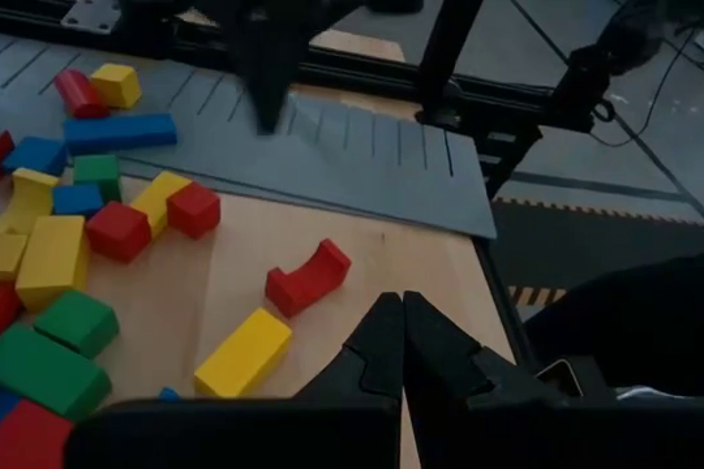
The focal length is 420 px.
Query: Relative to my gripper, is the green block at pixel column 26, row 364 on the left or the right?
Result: Left.
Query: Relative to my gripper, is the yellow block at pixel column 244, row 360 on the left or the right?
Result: Left.
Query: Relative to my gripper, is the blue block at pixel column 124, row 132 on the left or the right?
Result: Left.
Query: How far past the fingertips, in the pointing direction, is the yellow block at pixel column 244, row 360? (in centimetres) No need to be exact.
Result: 13 cm.
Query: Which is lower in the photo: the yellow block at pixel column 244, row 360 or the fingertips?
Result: The yellow block at pixel column 244, row 360.
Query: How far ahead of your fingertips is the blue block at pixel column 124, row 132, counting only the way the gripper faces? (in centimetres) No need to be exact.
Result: 30 cm.
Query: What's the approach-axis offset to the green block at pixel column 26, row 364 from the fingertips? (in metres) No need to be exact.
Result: 0.10 m.
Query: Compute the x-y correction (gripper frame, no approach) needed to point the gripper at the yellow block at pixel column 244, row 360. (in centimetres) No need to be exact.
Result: Left 9 cm / down 11 cm.
